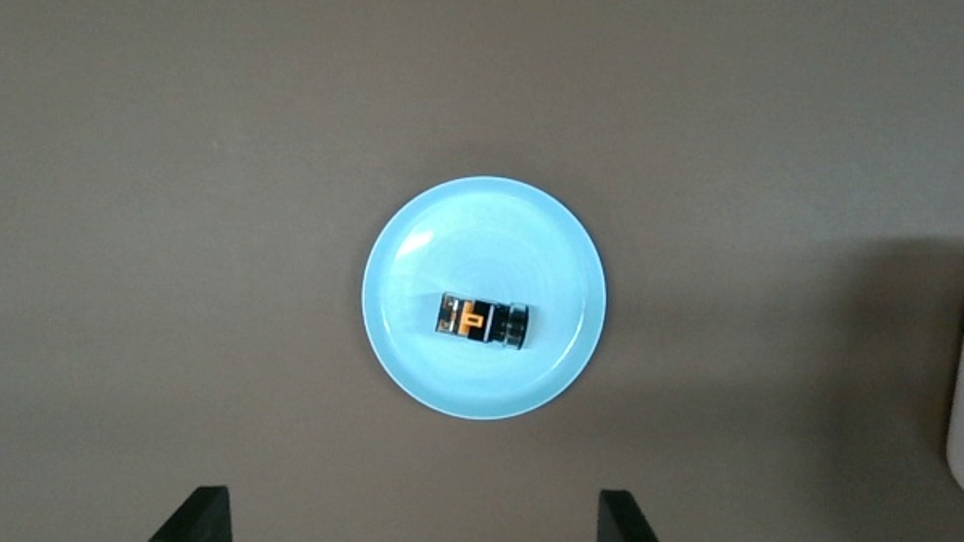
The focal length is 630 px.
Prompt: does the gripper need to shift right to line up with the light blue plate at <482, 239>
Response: yes

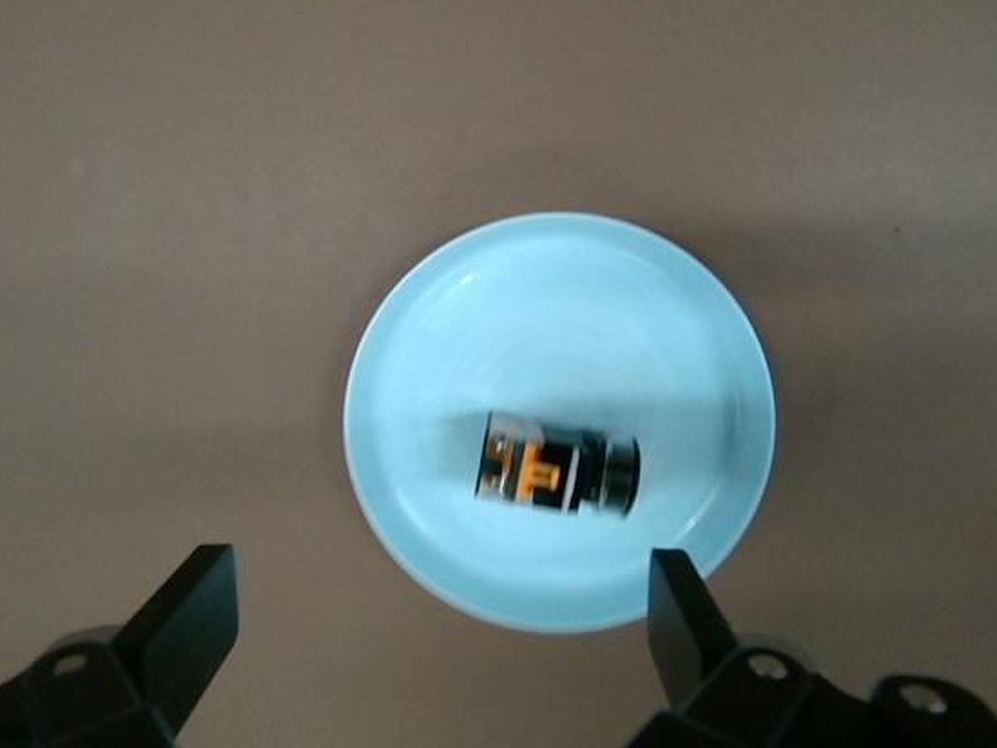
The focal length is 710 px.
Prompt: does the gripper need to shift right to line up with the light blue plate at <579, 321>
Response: yes

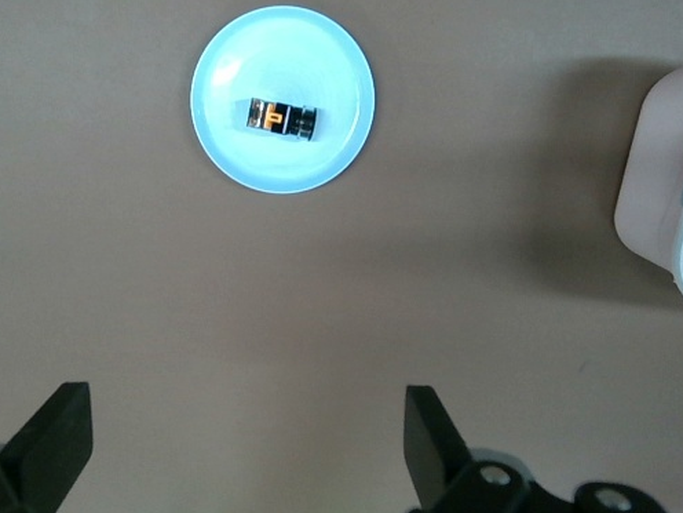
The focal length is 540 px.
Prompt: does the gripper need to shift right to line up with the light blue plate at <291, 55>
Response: yes

